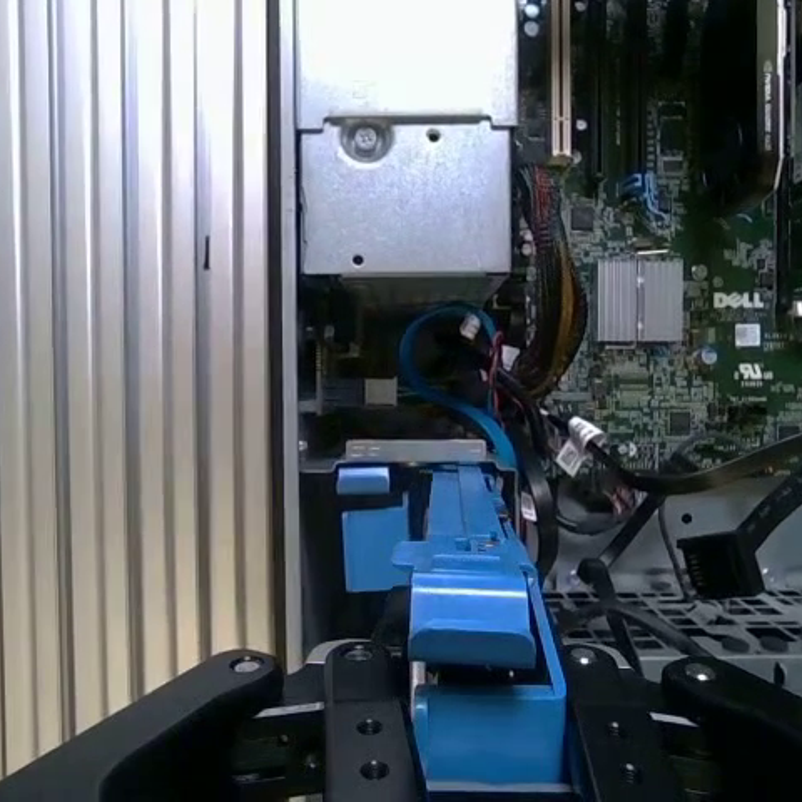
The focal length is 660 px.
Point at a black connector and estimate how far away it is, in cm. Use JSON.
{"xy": [719, 560], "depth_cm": 14.5}
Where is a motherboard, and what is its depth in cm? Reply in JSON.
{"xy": [791, 338], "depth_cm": 34.0}
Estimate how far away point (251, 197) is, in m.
0.361
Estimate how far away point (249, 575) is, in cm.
36.5
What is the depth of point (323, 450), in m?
0.225
